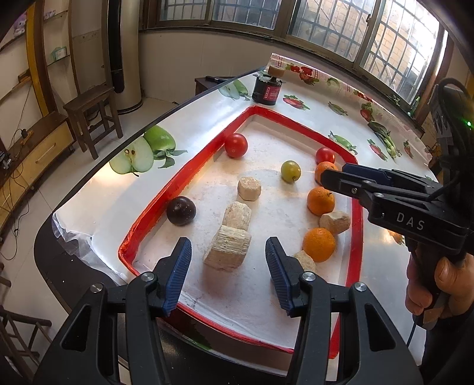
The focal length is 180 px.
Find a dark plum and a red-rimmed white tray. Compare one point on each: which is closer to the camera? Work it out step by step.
Dark plum: at (181, 210), depth ≈ 15.9 cm
Red-rimmed white tray: at (190, 175), depth ≈ 18.9 cm
Compare the depths: 15.9 < 18.9
Answer: dark plum
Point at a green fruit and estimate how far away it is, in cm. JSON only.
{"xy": [291, 171], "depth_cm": 21.5}
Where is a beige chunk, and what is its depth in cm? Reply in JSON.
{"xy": [227, 250], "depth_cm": 13.3}
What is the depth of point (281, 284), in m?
0.080
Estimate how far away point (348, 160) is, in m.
0.265
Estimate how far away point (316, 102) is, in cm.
45.9
